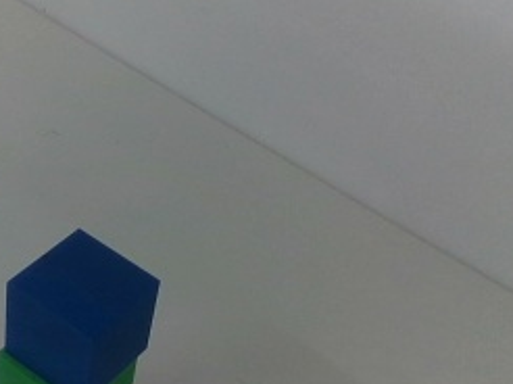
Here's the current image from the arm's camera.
Input: For the blue cube located at column 82, row 295, is its width over 4.3 centimeters?
Output: Yep
Input: Work out how far the blue cube located at column 82, row 295 is from the camera's viewpoint. Answer in cm. A rough figure will do. Answer in a sentence.
Output: Looking through the camera, the blue cube located at column 82, row 295 is about 41 centimeters away.
